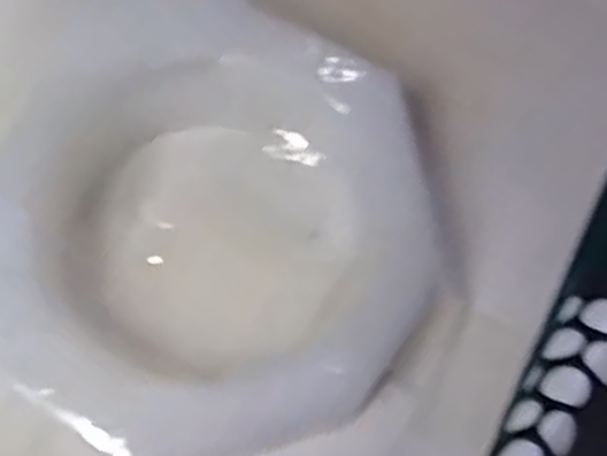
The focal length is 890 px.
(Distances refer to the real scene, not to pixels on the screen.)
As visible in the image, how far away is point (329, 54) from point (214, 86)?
3.9 cm

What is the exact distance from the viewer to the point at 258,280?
0.30m

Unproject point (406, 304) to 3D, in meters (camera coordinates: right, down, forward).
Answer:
(0.031, 0.023, 0.278)

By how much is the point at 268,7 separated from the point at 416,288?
12.5cm

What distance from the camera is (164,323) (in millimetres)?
290

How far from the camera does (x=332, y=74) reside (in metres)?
0.29

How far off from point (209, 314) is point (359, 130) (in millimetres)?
77

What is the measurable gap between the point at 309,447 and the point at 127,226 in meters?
0.09

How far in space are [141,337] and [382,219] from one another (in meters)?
0.09

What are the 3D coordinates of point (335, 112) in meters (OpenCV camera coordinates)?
(0.010, -0.037, 0.289)

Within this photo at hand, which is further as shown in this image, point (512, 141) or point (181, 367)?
point (512, 141)

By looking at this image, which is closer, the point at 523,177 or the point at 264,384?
the point at 264,384

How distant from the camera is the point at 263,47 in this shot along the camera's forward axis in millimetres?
292

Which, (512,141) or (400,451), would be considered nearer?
(400,451)

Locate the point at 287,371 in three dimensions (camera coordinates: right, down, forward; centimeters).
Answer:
(-0.5, 4.5, 28.1)

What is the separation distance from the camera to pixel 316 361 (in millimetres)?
282

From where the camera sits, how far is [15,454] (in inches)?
10.50

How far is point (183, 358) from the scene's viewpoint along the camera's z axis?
11.12 inches

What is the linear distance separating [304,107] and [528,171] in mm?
80

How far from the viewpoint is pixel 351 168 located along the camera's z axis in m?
0.29

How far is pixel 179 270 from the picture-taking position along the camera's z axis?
29.9 cm
